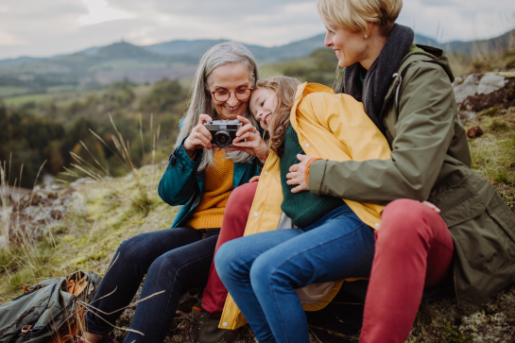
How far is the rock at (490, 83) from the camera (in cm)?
364.5
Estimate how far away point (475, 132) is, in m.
3.12
